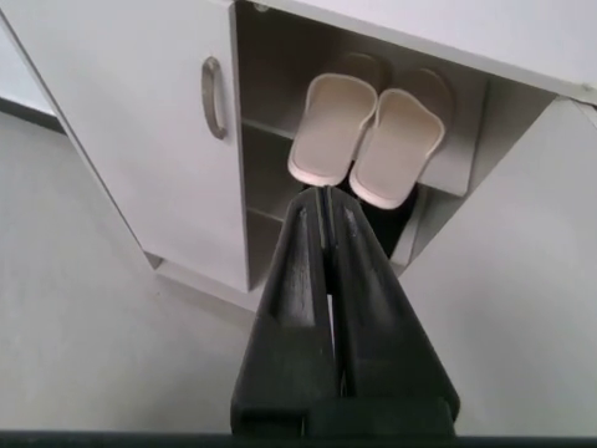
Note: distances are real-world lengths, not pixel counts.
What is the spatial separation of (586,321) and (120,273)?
1030 millimetres

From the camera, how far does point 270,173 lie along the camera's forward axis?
79.0 centimetres

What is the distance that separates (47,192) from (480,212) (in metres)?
1.17

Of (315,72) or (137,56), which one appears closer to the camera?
(137,56)

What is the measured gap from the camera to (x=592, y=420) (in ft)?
1.24

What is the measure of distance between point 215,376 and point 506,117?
0.85 m

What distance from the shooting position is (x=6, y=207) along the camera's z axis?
1.14m

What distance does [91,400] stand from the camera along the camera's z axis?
38.17 inches

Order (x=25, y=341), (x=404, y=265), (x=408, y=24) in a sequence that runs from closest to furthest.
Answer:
(x=408, y=24)
(x=404, y=265)
(x=25, y=341)

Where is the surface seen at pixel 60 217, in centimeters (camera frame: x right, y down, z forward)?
(-66.9, -1.9, 114.0)

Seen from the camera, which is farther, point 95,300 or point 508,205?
point 95,300

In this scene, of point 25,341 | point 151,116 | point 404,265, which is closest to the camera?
point 151,116

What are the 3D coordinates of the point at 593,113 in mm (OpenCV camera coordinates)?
(218, -81, 304)

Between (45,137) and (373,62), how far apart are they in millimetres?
1090

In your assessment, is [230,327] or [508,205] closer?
[508,205]

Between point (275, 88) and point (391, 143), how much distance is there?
7.11 inches

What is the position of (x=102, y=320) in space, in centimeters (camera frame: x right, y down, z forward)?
(-49.9, 24.5, 103.6)

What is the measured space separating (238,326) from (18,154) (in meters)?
0.85

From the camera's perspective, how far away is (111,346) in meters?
1.01

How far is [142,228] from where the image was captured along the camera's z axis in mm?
827

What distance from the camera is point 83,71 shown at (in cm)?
46.4

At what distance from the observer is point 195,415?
0.97 meters

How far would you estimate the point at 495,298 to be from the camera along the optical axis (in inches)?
17.93
